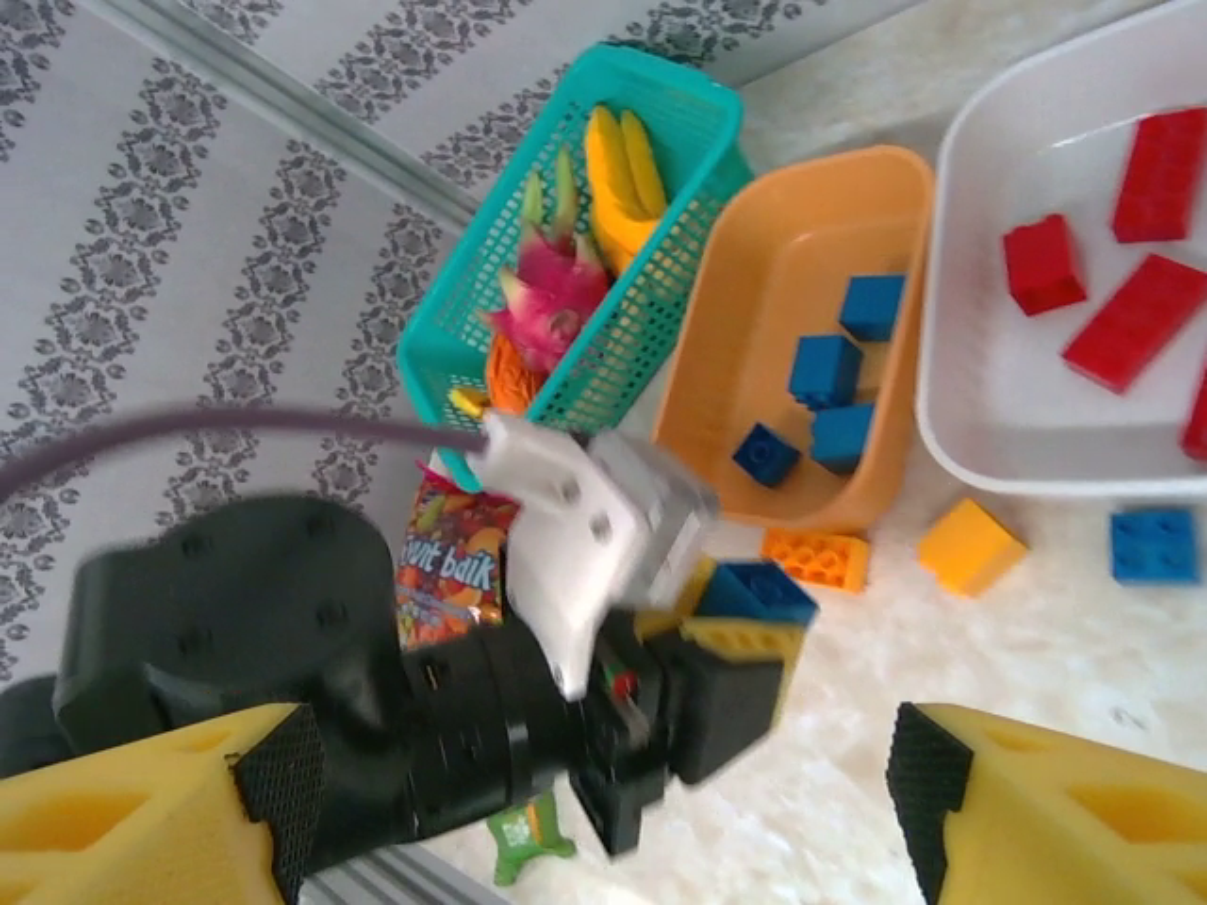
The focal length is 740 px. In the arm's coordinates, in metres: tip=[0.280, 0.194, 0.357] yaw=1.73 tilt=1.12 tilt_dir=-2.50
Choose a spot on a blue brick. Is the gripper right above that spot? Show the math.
Blue brick: pixel (1155, 545)
Going straight down, the gripper lands at: (1166, 801)
Offset right in the image ≈ 0.031 m
Offset up in the image ≈ 0.103 m
Image right, in the arm's axes = (cos(yaw), sin(yaw)) = (cos(1.73), sin(1.73)) = (-0.159, 0.987)
Image up, in the arm's axes = (-sin(yaw), cos(yaw)) = (-0.987, -0.159)
Move = offset right · image right + offset up · image up = 0.031 · (-0.159, 0.987) + 0.103 · (-0.987, -0.159) = (-0.107, 0.014) m
Goal = tip + move = (0.280, 0.194) + (-0.107, 0.014) = (0.173, 0.208) m
Distance to move = √((-0.107)² + 0.014²) = 0.108 m
Lined up (within 0.02 m)? 0.108 ≥ 0.02, so no
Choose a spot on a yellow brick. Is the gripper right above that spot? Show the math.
Yellow brick: pixel (966, 551)
Going straight down, the gripper lands at: (1166, 801)
Offset right in the image ≈ -0.046 m
Offset up in the image ≈ 0.117 m
Image right, in the arm's axes = (cos(yaw), sin(yaw)) = (cos(1.73), sin(1.73)) = (-0.159, 0.987)
Image up, in the arm's axes = (-sin(yaw), cos(yaw)) = (-0.987, -0.159)
Move = offset right · image right + offset up · image up = -0.046 · (-0.159, 0.987) + 0.117 · (-0.987, -0.159) = (-0.108, -0.064) m
Goal = tip + move = (0.280, 0.194) + (-0.108, -0.064) = (0.172, 0.130) m
Distance to move = √((-0.108)² + (-0.064)²) = 0.126 m
Lined up (within 0.02 m)? 0.126 ≥ 0.02, so no
